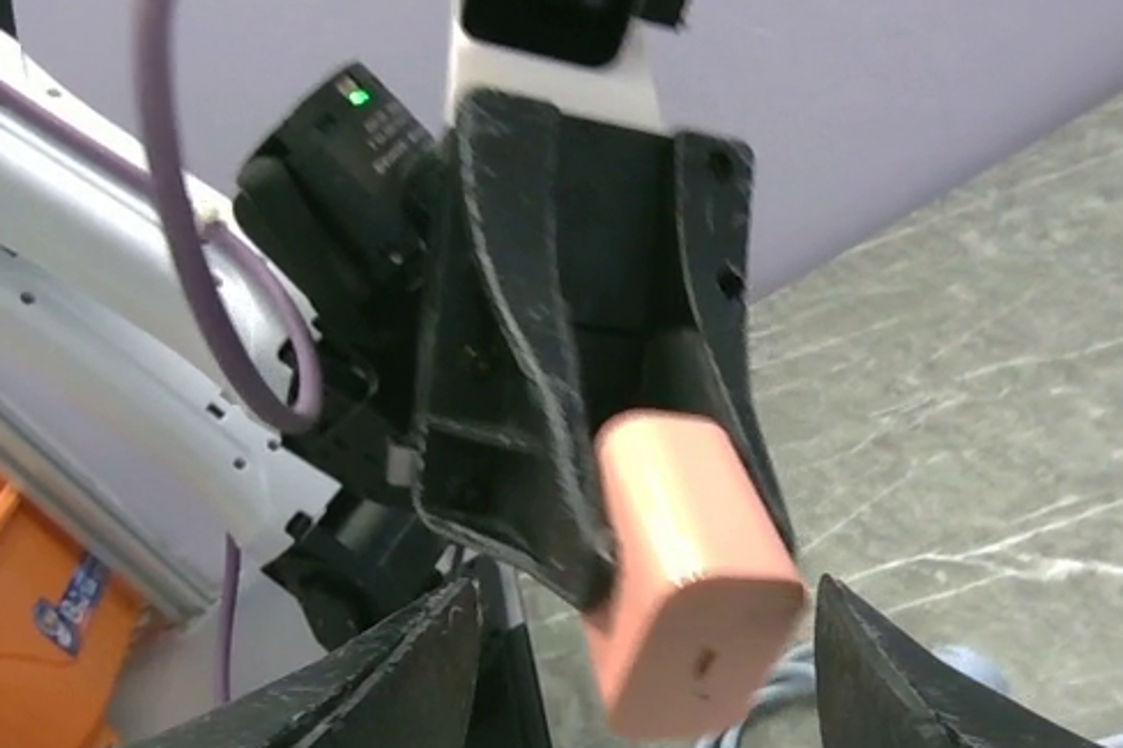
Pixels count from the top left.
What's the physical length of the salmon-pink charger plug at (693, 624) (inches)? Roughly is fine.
2 in.
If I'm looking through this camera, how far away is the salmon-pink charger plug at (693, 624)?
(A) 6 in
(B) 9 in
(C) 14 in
A
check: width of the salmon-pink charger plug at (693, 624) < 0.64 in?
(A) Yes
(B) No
B
